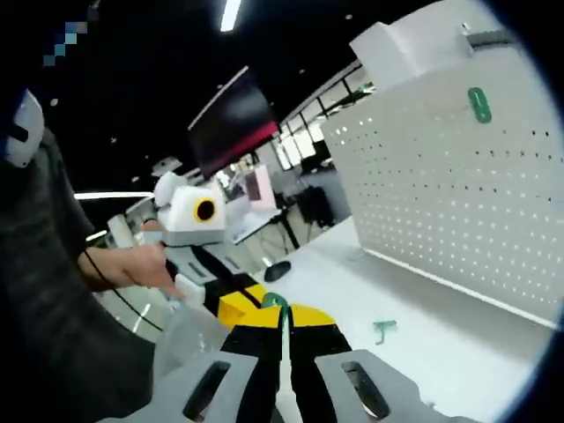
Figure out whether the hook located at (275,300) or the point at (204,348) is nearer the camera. hook located at (275,300)
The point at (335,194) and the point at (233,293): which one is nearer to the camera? point at (233,293)
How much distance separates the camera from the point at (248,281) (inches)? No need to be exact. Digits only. 7
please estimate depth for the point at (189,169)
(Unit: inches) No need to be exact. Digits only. 196
